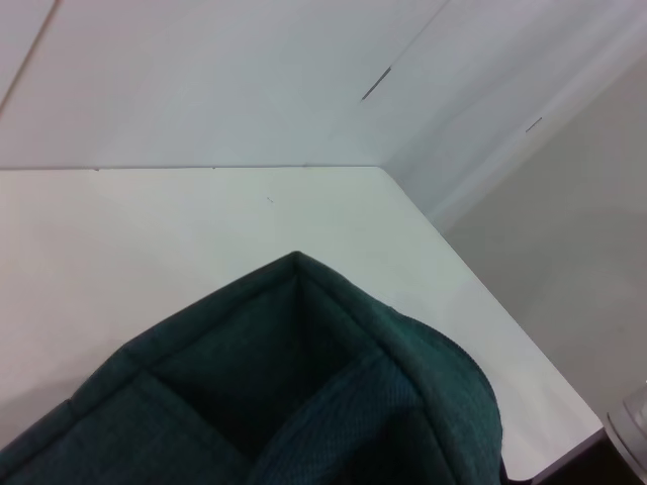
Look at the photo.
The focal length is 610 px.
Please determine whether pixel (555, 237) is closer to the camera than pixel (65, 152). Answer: no
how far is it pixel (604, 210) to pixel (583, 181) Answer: 8.4 centimetres
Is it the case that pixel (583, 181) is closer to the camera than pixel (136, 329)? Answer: no
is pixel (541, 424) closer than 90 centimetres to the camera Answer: yes
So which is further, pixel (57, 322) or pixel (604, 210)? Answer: pixel (604, 210)
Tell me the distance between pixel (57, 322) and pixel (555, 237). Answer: 138.3 centimetres
